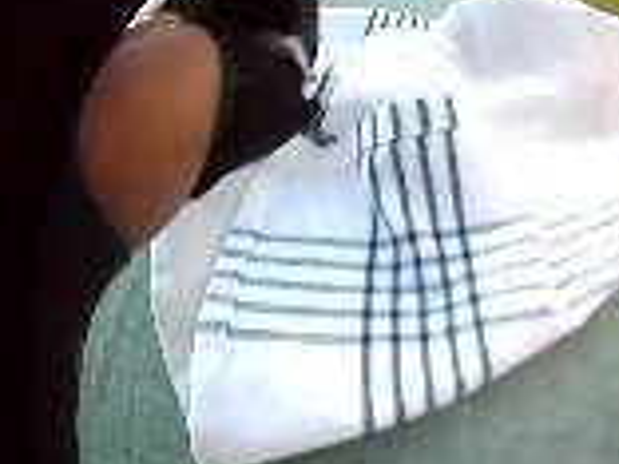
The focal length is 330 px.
**Given 6.8 cm, is the surface at (517,89) nearer the camera than that? (Y/N)**
N

**The surface at (430,172) or the surface at (355,414), which one's closer?**
the surface at (355,414)

**Report the depth value at the surface at (363,331).**
approximately 12.1 cm

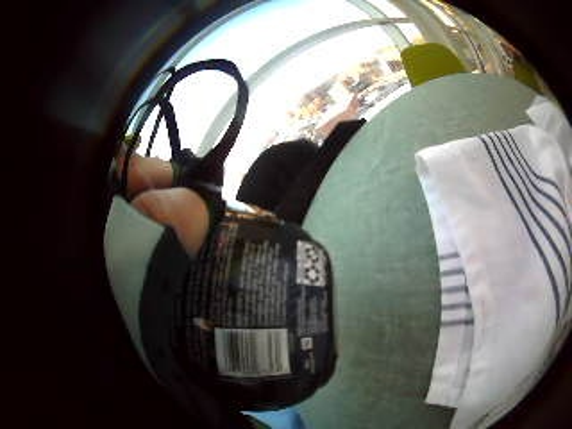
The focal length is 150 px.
**Given 20 cm, is the surface at (415,190) nearer the camera than that? (Y/N)**
Y

**The surface at (424,251) or the surface at (437,322), which one's closer?**
the surface at (437,322)

**Report the depth value at the surface at (417,149).**
approximately 14.8 cm

